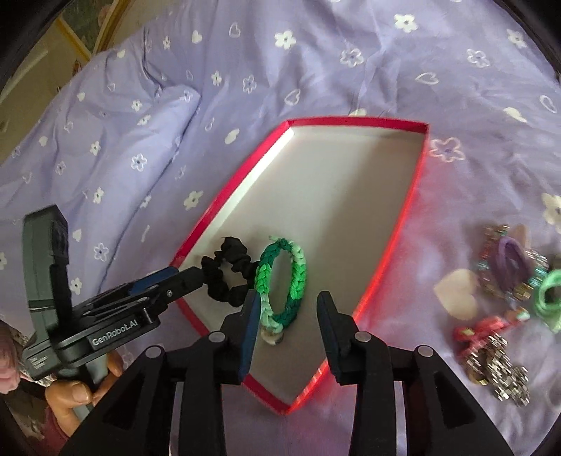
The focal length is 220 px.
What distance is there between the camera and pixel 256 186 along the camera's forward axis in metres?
0.28

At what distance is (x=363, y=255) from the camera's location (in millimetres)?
163

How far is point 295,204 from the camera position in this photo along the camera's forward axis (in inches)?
9.06

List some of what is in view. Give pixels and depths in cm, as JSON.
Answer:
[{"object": "bedspread", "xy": [316, 62], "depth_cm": 29.8}]

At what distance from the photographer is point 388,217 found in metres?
0.17

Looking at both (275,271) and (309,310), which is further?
(275,271)

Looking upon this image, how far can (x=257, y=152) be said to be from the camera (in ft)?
0.92

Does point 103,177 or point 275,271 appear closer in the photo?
point 275,271

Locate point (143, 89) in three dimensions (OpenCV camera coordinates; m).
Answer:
(-0.519, -0.557, 0.517)

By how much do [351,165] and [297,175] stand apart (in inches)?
2.64

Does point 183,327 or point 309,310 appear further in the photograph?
point 183,327

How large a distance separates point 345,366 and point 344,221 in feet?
0.46

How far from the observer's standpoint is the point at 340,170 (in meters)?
0.22

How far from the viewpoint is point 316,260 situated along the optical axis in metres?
0.18

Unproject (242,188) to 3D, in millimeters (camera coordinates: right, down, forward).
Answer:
(-58, -70, 280)

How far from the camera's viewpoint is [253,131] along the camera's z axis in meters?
0.36

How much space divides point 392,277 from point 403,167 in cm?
11.6

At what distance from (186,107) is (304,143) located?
45.3cm
